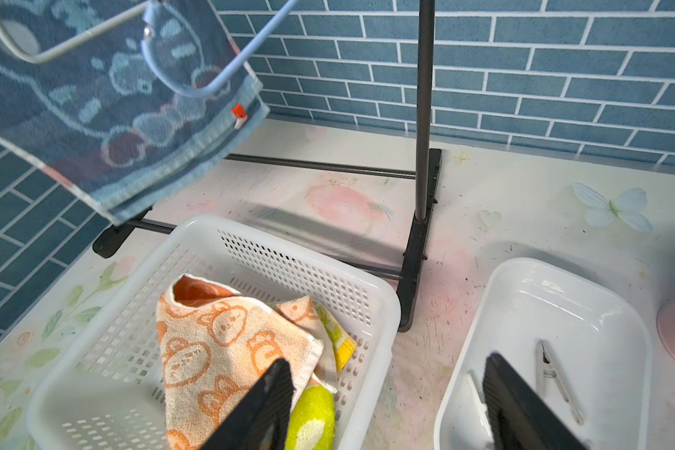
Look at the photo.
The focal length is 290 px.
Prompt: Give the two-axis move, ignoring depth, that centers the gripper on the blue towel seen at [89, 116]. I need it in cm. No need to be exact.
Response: 34 cm left, 2 cm up

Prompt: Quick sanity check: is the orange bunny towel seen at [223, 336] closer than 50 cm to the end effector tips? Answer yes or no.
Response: yes

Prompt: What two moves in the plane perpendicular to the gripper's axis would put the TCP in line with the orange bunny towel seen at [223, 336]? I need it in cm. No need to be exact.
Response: 19 cm left, 20 cm down

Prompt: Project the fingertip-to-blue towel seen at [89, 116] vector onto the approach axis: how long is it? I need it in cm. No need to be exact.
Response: 28 cm

